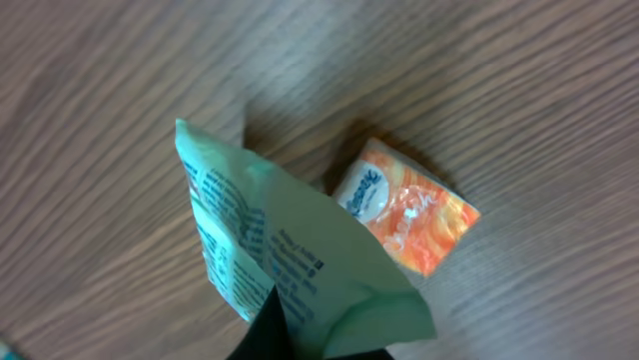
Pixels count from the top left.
Order the spot at x=603, y=77 and the spot at x=546, y=323 by distance to the camera: which is closest? Format: JSON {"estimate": "spot at x=603, y=77"}
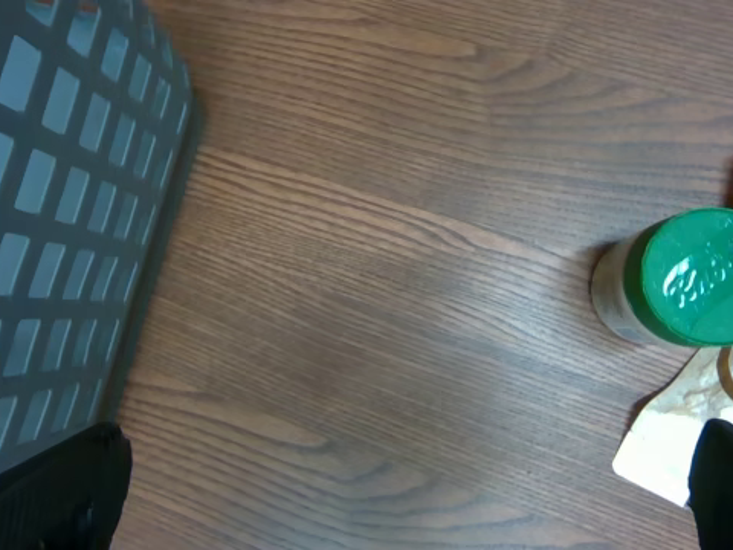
Order the spot at x=69, y=225 and the spot at x=358, y=139 by distance to the camera: which is closest? Format: JSON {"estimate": "spot at x=69, y=225"}
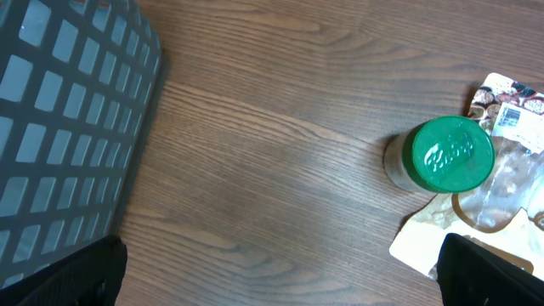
Order the spot at x=439, y=76 and the spot at x=110, y=139 by distance to the camera: which is closest? Format: JSON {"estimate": "spot at x=110, y=139"}
